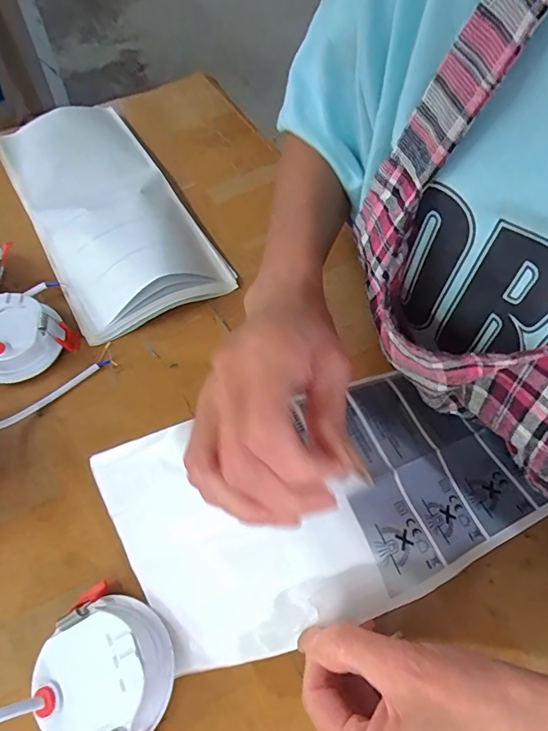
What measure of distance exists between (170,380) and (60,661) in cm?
18.9

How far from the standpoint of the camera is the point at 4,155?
0.49m

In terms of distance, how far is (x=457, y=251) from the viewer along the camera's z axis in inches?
8.69

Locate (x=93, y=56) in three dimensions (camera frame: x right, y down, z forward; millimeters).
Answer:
(-873, -1481, 2269)

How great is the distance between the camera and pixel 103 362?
35.1 centimetres

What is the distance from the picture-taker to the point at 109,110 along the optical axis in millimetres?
526

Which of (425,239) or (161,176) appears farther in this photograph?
(161,176)

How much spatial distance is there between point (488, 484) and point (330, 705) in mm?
169

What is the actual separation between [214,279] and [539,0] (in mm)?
269

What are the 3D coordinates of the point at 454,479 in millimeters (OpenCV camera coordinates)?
(114, 73, 295)

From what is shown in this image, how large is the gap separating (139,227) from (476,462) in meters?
0.33

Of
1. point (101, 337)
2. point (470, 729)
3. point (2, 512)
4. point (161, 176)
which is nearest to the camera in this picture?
point (470, 729)

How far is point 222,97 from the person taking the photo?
1.796 ft

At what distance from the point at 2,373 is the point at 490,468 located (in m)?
0.35

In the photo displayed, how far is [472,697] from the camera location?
0.17 m

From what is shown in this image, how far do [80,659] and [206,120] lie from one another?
52.3cm

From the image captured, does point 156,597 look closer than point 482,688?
No

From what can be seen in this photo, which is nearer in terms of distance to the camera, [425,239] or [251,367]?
[251,367]

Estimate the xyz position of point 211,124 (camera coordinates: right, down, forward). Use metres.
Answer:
(-0.071, -0.269, 0.529)

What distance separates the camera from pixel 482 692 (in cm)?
17.4

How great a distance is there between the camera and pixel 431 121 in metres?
0.21

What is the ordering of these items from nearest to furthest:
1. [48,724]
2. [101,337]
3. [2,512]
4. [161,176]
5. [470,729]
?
[470,729]
[48,724]
[2,512]
[101,337]
[161,176]

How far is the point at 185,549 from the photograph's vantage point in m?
0.24
